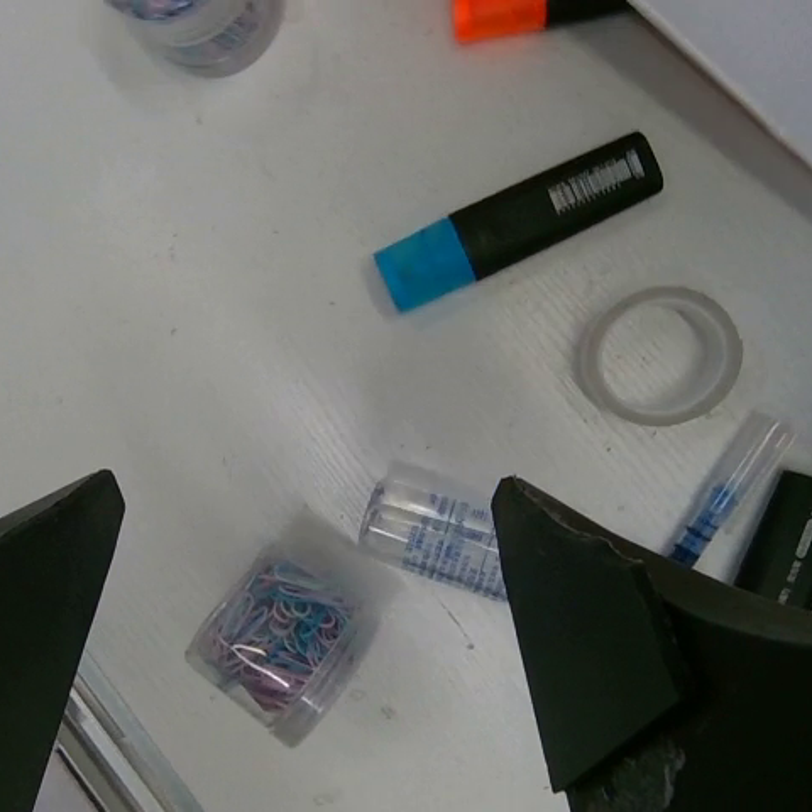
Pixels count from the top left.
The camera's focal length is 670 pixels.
1. Is the end effector's horizontal position to the right of the blue highlighter located at (520, 220)?
No.
2. Taking the blue highlighter located at (520, 220) as reference, does the thin blue pen located at (726, 488) lie to the right or left of it in the picture?
right
3. Down or up: in the picture, where is the blue highlighter located at (520, 220) compared with the thin blue pen located at (726, 488)?
up
4. If the gripper moves 50 mm forward, will its fingertips overshoot the blue highlighter located at (520, 220)?
No.
